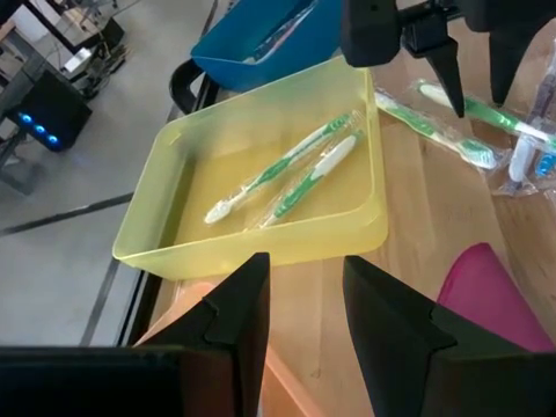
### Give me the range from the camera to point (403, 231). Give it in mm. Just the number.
295

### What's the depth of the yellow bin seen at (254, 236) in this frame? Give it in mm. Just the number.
291

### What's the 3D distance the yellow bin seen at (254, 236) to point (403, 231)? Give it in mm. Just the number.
118

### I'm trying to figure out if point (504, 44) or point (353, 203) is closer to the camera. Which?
point (504, 44)

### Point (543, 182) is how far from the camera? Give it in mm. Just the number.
261

